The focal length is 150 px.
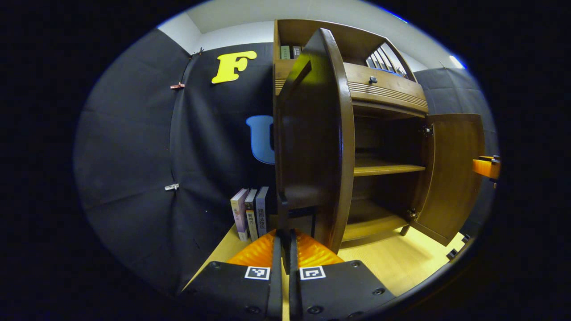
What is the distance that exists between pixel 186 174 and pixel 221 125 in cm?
40.8

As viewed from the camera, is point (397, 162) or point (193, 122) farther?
point (193, 122)

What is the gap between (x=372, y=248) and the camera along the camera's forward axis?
0.401 metres

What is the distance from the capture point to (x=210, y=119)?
724 millimetres

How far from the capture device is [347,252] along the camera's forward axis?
1.377ft

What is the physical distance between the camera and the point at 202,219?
2.650 feet

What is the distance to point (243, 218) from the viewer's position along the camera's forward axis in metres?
0.534

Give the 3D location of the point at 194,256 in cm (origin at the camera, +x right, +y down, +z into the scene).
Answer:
(-68.3, 80.4, 68.9)

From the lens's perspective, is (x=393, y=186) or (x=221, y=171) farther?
(x=221, y=171)

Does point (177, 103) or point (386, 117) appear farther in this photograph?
point (177, 103)

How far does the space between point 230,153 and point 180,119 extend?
42.5 centimetres

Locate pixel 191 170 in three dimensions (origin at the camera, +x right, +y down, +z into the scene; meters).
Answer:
(-0.574, 0.054, 0.750)

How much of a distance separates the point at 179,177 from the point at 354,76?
1.026 metres

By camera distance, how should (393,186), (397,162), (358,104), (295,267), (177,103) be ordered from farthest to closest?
(177,103) > (393,186) > (397,162) > (358,104) > (295,267)

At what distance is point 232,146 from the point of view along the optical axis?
2.494 ft

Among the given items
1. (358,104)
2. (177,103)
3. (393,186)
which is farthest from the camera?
(177,103)

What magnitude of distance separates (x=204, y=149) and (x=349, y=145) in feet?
2.753

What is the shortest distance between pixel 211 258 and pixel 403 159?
3.100 feet

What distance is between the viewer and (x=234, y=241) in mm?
539

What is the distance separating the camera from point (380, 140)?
0.660 metres

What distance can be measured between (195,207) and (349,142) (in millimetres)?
1006

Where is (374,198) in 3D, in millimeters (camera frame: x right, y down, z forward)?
(557, 247, 731)

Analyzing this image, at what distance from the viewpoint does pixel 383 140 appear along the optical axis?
0.649m
